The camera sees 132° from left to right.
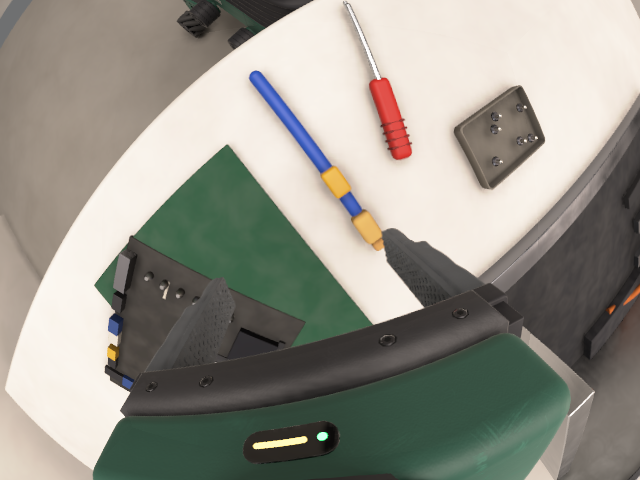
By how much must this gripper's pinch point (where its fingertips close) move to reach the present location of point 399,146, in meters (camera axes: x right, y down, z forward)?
(0.104, -0.131, 0.123)

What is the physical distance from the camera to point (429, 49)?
0.29 m

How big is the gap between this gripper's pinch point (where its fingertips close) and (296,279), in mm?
179

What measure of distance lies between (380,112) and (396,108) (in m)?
0.02

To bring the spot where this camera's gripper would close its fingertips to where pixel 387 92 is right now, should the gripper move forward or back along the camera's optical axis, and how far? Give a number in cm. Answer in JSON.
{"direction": "forward", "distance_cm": 10.3}

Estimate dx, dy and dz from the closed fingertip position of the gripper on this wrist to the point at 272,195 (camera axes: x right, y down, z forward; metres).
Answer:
(-0.048, -0.075, 0.148)

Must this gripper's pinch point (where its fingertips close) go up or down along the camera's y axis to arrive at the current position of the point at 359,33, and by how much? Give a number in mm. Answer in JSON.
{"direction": "up", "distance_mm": 267}

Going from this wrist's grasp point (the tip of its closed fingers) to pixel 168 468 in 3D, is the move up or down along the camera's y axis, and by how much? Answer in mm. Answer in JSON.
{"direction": "down", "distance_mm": 27}

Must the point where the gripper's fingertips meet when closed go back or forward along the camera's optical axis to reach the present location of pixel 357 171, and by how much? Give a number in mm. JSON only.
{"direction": "forward", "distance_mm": 148}

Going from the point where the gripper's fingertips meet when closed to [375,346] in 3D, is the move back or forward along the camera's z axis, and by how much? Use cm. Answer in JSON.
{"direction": "back", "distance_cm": 12.0}

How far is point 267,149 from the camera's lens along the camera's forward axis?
1.037 ft

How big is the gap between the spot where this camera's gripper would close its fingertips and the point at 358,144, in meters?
0.20

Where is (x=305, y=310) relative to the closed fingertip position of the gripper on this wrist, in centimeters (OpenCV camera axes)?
(-1.0, 7.7, 18.9)

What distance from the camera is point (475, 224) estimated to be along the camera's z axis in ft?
1.20

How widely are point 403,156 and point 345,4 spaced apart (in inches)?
8.23

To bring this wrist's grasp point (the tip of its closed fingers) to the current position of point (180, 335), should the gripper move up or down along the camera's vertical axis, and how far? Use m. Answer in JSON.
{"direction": "down", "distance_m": 0.025}

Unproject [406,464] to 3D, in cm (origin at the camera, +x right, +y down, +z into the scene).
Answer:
(1.4, 3.6, 3.3)

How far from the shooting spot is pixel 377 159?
32.9 cm

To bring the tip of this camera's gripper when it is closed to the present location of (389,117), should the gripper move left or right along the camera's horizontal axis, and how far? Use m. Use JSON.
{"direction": "right", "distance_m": 0.091}
